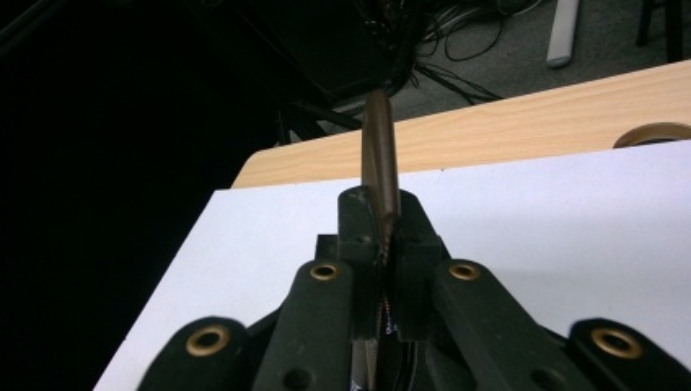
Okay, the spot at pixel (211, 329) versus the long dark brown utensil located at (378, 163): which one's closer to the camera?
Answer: That's the spot at pixel (211, 329).
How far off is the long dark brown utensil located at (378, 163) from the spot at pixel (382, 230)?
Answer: Estimated: 17 mm.
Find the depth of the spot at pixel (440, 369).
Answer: That's 71 mm.
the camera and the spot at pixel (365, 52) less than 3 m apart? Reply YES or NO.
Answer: YES
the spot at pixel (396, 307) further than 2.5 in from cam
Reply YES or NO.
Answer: YES
